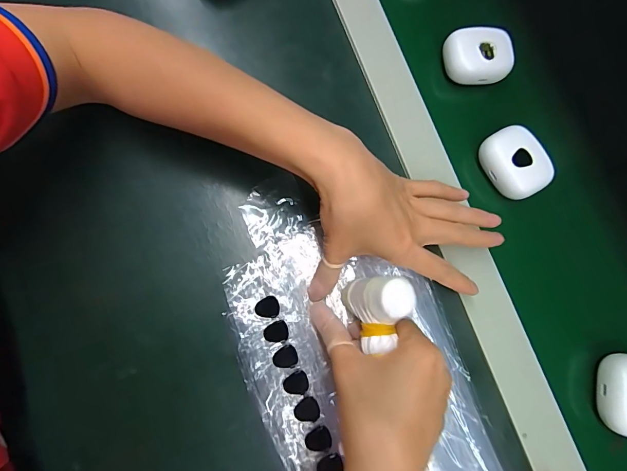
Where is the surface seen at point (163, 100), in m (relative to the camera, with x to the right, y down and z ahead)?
(-0.089, -0.080, 0.209)

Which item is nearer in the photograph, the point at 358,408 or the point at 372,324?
the point at 358,408

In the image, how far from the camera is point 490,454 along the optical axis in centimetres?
25.3

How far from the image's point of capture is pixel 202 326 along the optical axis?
257 millimetres

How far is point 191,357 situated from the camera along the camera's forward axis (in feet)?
0.832

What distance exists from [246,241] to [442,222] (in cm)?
14.5

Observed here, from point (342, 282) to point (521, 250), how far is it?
3.001 feet

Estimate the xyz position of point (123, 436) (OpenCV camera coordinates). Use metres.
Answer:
(-0.130, 0.137, 0.240)

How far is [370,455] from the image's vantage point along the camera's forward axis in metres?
0.169

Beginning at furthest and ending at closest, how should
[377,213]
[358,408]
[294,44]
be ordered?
[294,44], [377,213], [358,408]

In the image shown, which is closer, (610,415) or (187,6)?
(610,415)

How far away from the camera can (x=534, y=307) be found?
95.7 cm

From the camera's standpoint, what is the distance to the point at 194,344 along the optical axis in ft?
0.836

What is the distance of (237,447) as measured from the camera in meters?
0.244

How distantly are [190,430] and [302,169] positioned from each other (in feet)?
0.645

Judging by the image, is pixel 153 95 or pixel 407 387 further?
pixel 153 95

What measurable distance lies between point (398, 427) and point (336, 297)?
10.5 centimetres

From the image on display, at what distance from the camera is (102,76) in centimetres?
20.8

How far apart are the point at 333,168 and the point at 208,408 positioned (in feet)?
0.621

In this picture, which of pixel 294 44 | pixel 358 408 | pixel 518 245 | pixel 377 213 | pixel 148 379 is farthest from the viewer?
pixel 518 245

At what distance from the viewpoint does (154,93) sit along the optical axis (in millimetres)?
207

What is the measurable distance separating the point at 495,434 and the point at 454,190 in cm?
18.2

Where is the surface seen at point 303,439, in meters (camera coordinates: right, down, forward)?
(-0.007, 0.142, 0.245)
